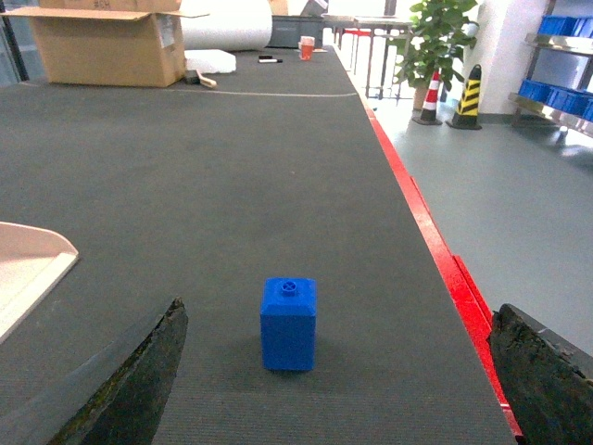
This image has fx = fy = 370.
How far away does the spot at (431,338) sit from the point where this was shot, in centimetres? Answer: 37.3 cm
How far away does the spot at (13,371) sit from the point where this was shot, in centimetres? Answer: 32.3 cm
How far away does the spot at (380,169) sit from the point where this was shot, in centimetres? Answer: 77.8 cm
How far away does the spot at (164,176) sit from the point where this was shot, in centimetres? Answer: 71.2 cm
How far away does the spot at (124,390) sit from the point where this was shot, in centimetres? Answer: 7.1 cm
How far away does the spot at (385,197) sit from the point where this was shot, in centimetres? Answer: 66.5 cm
